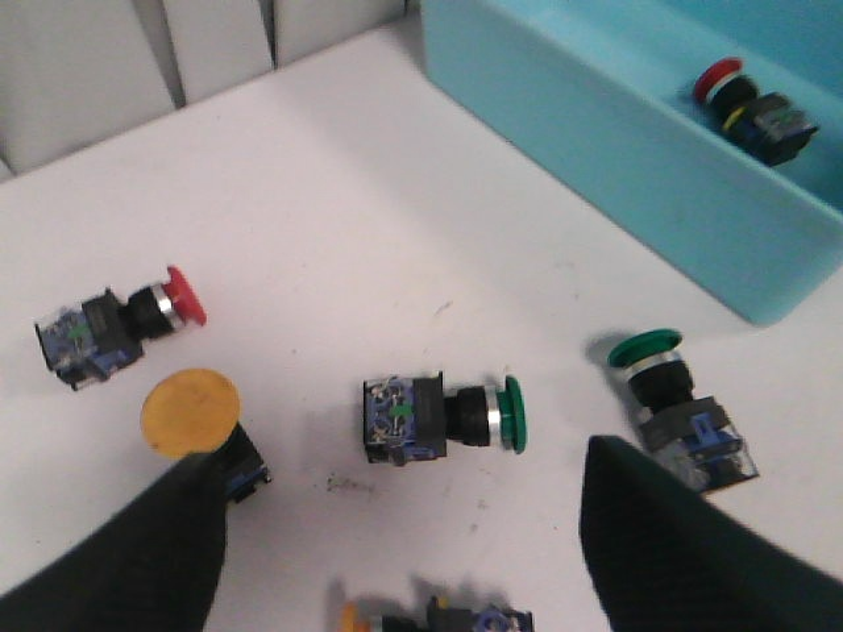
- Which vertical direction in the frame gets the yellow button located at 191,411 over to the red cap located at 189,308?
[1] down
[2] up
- 2
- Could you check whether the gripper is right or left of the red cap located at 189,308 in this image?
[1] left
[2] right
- 2
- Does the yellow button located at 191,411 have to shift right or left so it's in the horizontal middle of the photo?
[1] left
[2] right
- 2
